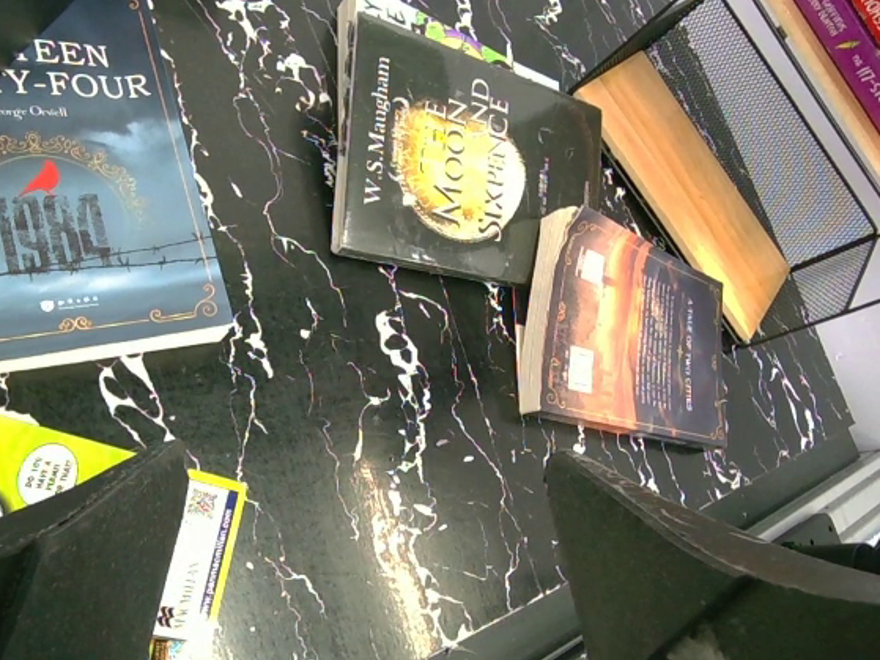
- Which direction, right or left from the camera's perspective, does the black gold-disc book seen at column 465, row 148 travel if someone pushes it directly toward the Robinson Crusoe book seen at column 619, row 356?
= right
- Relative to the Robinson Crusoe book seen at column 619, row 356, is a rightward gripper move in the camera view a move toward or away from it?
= toward
